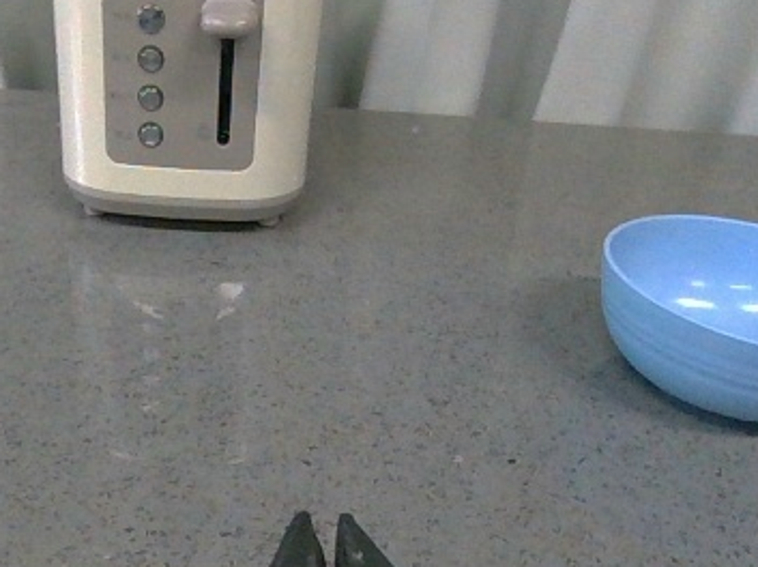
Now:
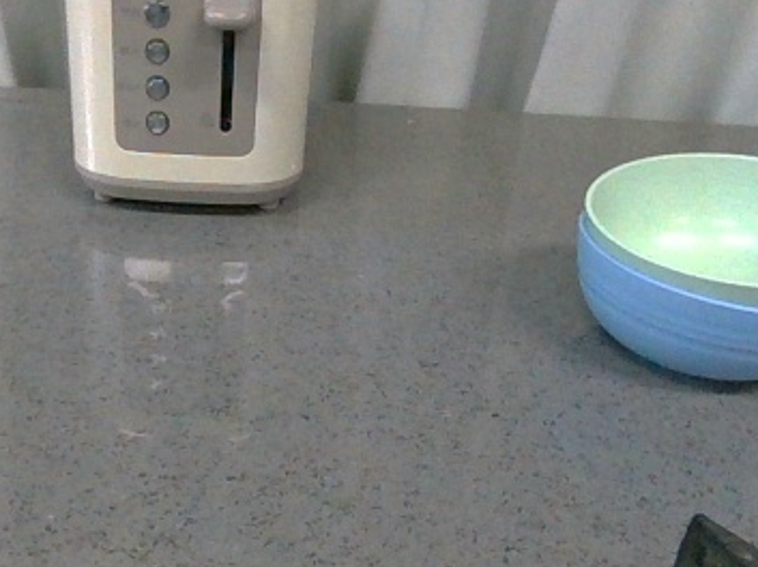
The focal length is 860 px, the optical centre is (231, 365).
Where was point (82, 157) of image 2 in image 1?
[71, 169]
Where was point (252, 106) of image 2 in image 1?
[251, 118]
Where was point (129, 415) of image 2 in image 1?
[116, 459]
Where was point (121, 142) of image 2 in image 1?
[112, 154]
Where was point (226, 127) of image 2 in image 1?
[223, 140]
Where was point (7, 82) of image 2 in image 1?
out of view
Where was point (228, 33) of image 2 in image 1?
[227, 41]
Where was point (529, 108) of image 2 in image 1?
[539, 116]
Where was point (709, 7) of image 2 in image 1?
[727, 14]
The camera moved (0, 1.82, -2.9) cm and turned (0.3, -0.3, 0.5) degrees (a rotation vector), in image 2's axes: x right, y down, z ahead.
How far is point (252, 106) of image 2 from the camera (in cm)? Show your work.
Same point in image 1: (251, 118)
Lens distortion: small
With the camera's turn undone = (251, 118) rotated by (-0.3, 0.3, -0.5) degrees = (253, 123)
Parallax in y = 123 - 106 = 17 px
Pixels from centre = 123 - 365 = -242 px
Depth = (focal length * move down - pixels from centre * move ahead) / parallax = (860 * 1.82 - (-242) * (-2.9)) / 17 = (1565.2 - 701.8) / 17 = 863.4 / 17 = 50.8 cm
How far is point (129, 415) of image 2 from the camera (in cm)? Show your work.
Same point in image 1: (116, 459)
Lens distortion: small
With the camera's turn undone = (116, 459) rotated by (-0.3, 0.3, -0.5) degrees = (121, 464)
Parallax in y = 464 - 415 = 49 px
Pixels from centre = 464 - 365 = 99 px
Depth = (focal length * move down - pixels from centre * move ahead) / parallax = (860 * 1.82 - 99 * (-2.9)) / 49 = (1565.2 - (-287.1)) / 49 = 1852.3 / 49 = 37.8 cm
